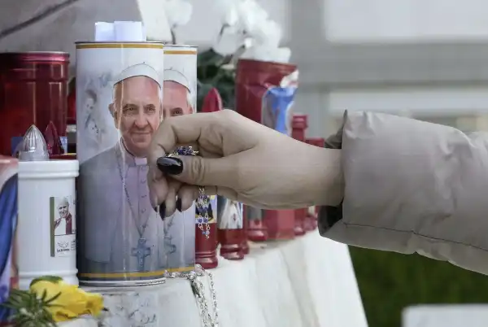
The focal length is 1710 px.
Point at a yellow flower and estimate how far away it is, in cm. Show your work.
Position in the image: (67, 299)
Endpoints: (30, 285), (101, 311)
Apparent size = √((101 − 30)² + (311 − 285)²) = 76 px
Physical size ≈ 5.6 cm
Depth = focal length × physical size / apparent size = 1710 × 5.6 / 76 = 126.0 cm
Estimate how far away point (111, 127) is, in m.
1.354
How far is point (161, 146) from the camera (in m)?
1.336
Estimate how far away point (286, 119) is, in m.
1.781
